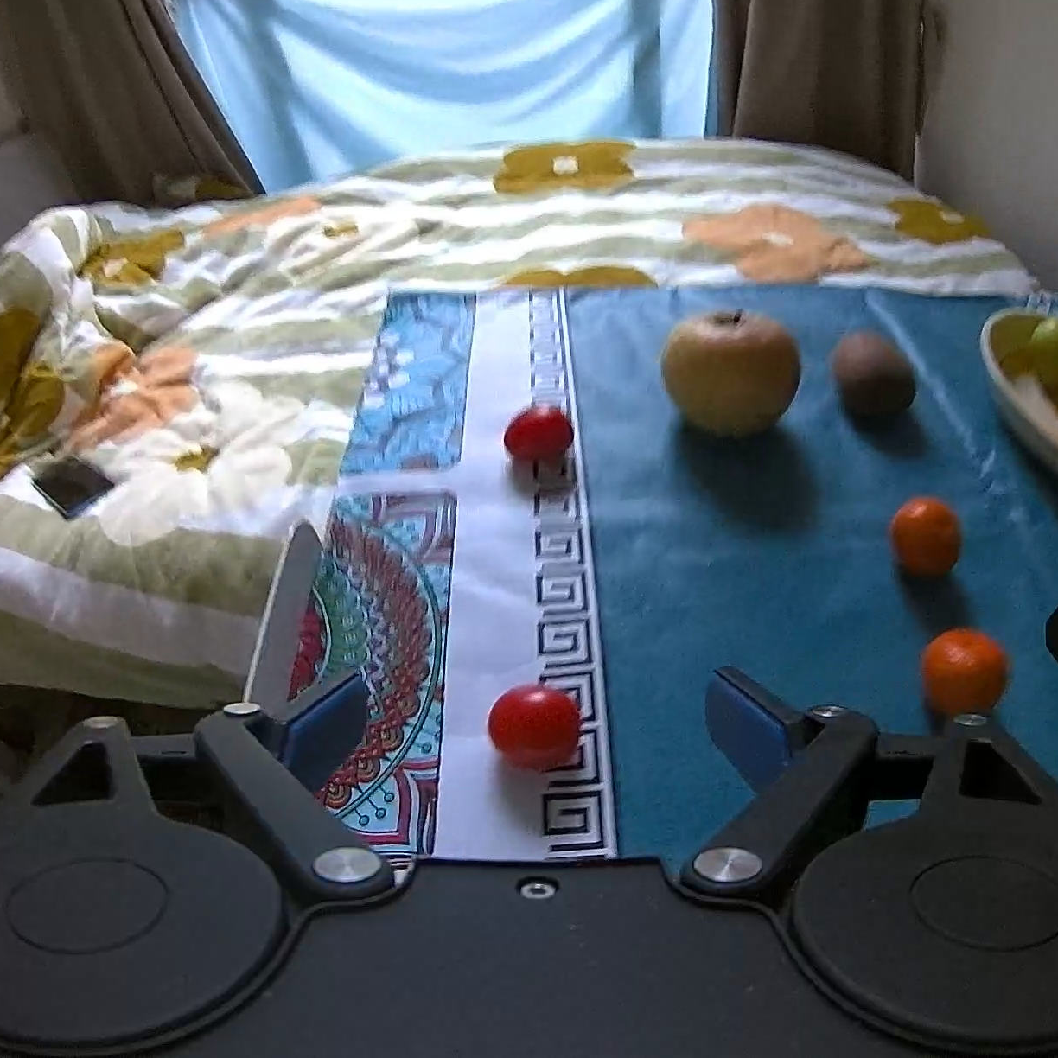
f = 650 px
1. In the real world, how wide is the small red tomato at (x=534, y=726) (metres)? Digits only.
0.033
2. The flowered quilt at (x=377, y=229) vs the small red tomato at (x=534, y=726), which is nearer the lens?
small red tomato
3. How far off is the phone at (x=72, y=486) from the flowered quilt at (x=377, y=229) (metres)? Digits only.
0.627
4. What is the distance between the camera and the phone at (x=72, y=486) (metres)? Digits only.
0.631
